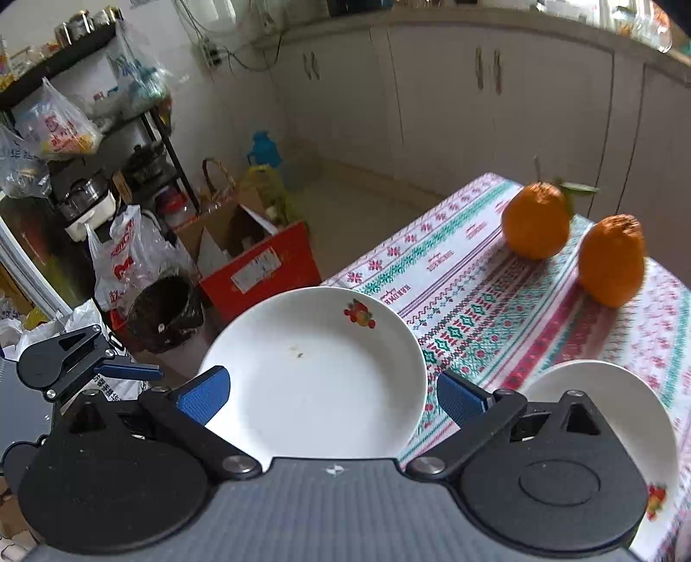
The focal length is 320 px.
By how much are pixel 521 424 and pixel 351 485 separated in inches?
2.21

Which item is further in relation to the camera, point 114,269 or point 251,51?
point 251,51

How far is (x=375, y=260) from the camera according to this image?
35.1 centimetres

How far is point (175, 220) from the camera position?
1.275 m

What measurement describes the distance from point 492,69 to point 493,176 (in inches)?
22.27

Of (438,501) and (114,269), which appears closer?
(438,501)

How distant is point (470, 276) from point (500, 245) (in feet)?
0.218

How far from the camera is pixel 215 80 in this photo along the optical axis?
1.257 metres

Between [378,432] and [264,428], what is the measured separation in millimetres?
91

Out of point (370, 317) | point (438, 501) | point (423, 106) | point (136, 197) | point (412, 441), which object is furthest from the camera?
point (136, 197)

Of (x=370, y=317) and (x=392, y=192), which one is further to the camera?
(x=392, y=192)

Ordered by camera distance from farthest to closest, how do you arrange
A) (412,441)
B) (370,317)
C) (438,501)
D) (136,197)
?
1. (136,197)
2. (370,317)
3. (412,441)
4. (438,501)

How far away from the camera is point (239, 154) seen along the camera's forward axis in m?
1.540

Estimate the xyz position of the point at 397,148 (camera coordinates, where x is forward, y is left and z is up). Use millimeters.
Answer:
(1193, -253, 599)

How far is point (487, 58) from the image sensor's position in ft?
2.137

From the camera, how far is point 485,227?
35.2cm

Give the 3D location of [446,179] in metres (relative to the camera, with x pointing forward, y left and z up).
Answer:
(1.107, -0.423, 0.442)

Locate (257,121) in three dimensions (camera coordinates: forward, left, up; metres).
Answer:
(1.514, 0.416, 0.941)

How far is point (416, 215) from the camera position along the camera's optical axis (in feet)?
4.256

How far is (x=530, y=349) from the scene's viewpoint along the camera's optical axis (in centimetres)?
24.1

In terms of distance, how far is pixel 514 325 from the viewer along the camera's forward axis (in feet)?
0.856

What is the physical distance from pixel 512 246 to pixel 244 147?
158.8cm

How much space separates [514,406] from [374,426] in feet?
0.539
